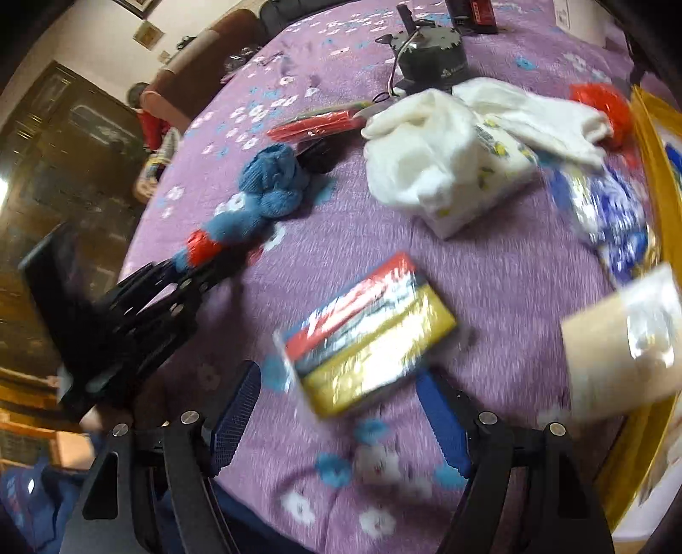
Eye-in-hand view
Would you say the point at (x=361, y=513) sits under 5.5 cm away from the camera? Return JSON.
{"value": false}
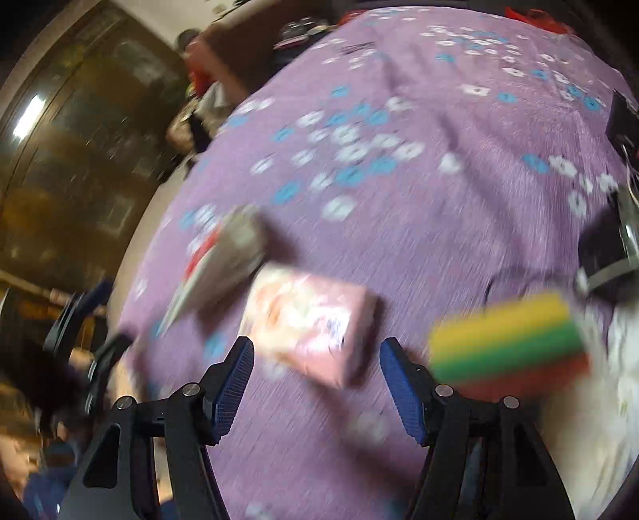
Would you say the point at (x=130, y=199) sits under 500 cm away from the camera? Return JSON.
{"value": true}
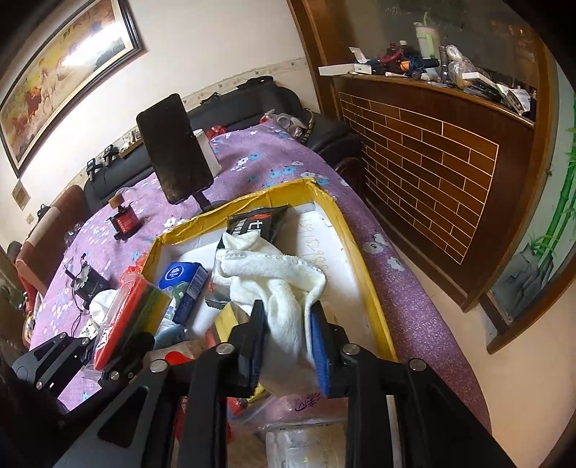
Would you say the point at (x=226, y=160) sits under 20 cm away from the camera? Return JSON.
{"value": false}
